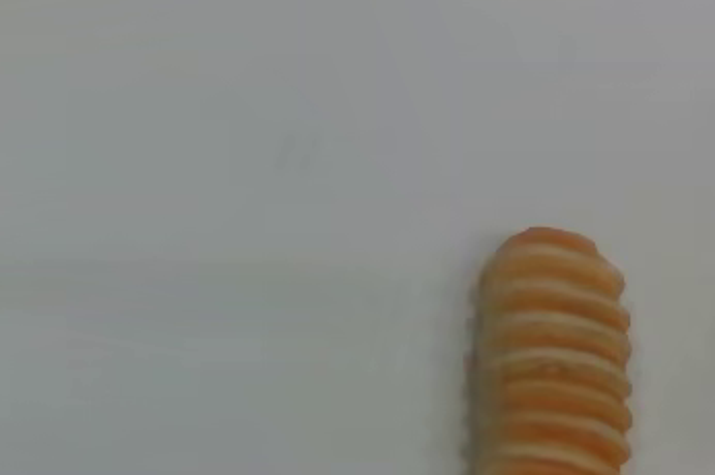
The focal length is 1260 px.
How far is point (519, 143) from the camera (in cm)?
62.6
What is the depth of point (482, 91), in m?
0.642
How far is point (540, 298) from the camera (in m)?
0.537
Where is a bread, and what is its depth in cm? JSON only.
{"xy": [554, 321], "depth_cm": 53.0}
